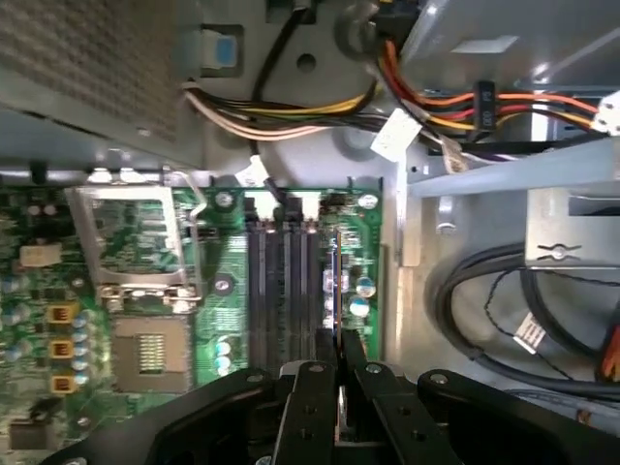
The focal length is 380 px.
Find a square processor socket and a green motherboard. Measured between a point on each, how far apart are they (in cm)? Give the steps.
Square processor socket: pixel (151, 349), depth ≈ 19.9 cm
Green motherboard: pixel (89, 360), depth ≈ 19.9 cm
Difference in the image plane ≈ 3.3 cm
Depth difference = 19.9 − 19.9 = 0.0 cm
Total distance = √(difference in the image plane² + depth difference²) = √(3.3² + 0.0²) = 3.3 cm
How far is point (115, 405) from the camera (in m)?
0.202
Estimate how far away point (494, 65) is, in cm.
14.9
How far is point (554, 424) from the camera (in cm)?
8.3
